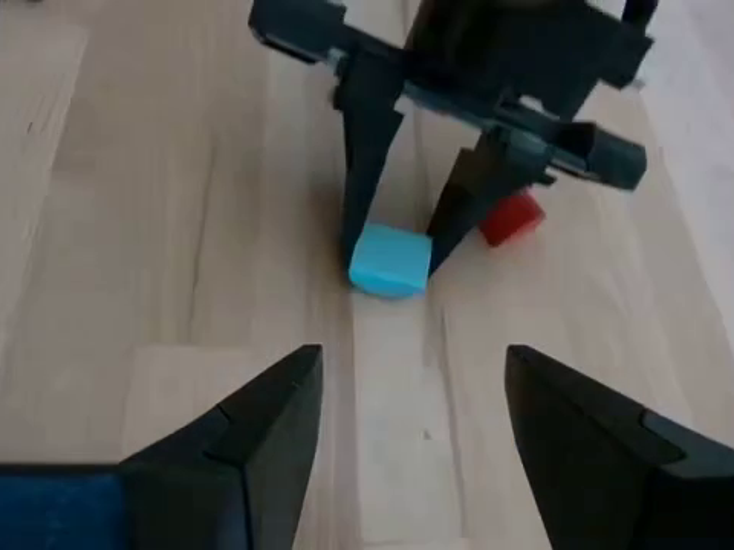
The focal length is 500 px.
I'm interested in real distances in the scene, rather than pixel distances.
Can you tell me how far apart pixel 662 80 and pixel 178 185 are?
0.383 meters

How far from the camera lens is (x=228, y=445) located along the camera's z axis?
63mm

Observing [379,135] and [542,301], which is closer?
[379,135]

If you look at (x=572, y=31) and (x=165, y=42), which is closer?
(x=572, y=31)

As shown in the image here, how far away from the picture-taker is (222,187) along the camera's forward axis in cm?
24.7

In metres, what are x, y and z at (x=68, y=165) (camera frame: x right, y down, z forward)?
(-0.138, -0.051, 0.229)

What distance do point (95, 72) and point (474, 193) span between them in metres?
0.202

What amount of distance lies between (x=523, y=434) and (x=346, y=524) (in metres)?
0.131

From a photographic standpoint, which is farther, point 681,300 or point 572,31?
point 681,300

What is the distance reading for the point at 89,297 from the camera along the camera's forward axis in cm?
20.7

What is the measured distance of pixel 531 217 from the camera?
268 millimetres

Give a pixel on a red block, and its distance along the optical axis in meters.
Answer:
(513, 219), 0.269 meters

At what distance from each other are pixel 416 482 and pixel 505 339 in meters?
0.086

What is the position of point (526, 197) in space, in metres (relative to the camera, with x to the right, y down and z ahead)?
(0.088, -0.042, 0.273)

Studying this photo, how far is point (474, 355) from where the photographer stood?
0.247m

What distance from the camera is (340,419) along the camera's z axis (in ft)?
0.708

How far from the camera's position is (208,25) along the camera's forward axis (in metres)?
0.289

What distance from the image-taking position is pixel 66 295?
20.5 centimetres
